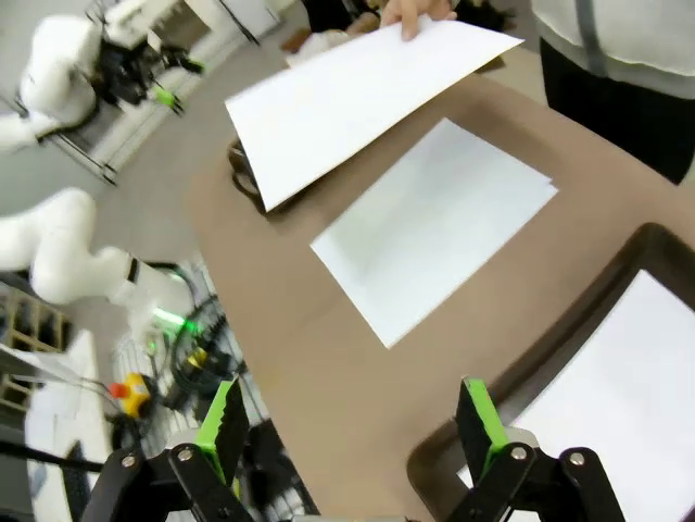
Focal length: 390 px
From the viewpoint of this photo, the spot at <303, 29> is 298.0 cm away.
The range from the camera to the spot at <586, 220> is 40.9 cm.
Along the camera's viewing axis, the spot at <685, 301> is 30.7 cm out.
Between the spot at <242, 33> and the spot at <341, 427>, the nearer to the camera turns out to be the spot at <341, 427>.
